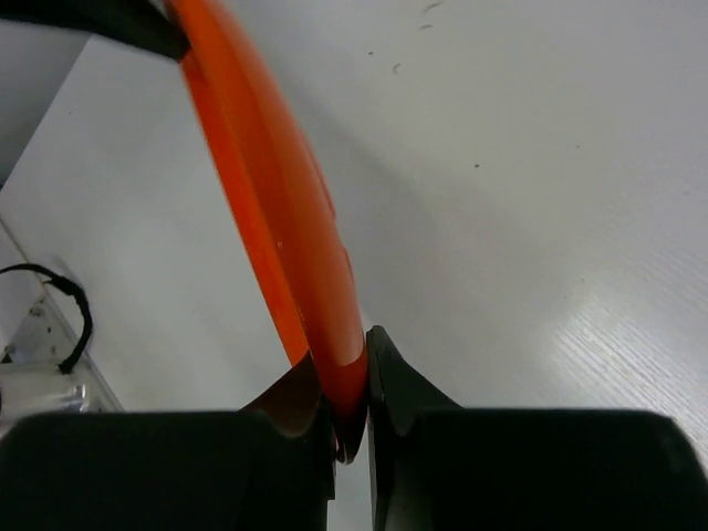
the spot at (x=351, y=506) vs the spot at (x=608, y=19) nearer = spot at (x=608, y=19)
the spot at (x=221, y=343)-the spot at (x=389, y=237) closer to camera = spot at (x=389, y=237)
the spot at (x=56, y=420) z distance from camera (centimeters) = 3.4
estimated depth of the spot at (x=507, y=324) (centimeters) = 31.0
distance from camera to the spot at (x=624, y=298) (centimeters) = 28.3
